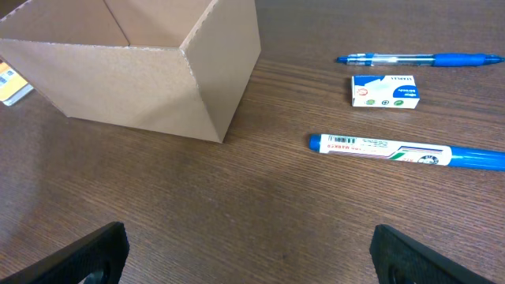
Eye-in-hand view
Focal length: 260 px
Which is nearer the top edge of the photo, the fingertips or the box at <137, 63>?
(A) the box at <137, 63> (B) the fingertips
A
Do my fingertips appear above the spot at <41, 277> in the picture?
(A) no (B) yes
B
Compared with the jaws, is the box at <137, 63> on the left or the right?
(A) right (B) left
B
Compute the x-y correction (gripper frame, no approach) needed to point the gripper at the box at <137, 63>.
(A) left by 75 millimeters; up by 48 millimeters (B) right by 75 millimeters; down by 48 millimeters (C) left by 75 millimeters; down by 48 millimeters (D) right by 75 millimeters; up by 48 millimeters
A
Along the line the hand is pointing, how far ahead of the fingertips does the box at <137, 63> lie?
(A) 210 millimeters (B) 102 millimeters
B
